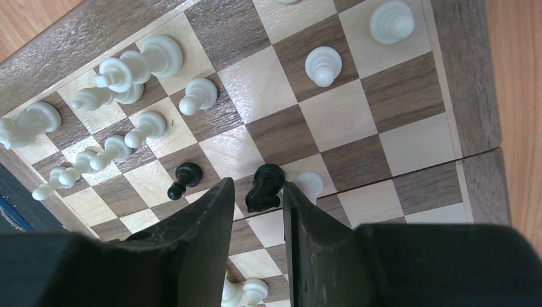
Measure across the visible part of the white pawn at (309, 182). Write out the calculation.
True size: about 1.6 cm
Opposite edges: (300, 173), (320, 193)
Size in the image = sqrt((320 - 300)^2 + (193 - 173)^2) = 28 px
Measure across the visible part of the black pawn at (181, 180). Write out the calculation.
True size: about 2.3 cm
Opposite edges: (167, 191), (199, 167)
Size in the image = sqrt((199 - 167)^2 + (191 - 167)^2) = 40 px
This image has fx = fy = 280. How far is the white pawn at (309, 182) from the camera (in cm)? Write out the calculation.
Depth = focal length * true size / size in the image = 280 * 1.6 / 28 = 16.0 cm
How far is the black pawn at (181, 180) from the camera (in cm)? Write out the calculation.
Depth = focal length * true size / size in the image = 280 * 2.3 / 40 = 16.1 cm
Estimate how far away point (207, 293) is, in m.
0.080
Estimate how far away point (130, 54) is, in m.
0.109
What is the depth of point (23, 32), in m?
0.166
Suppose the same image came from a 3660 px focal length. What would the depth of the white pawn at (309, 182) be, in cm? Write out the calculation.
Depth = focal length * true size / size in the image = 3660 * 1.6 / 28 = 209.1 cm
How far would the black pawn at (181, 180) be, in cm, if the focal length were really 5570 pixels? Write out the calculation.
Depth = focal length * true size / size in the image = 5570 * 2.3 / 40 = 320.3 cm
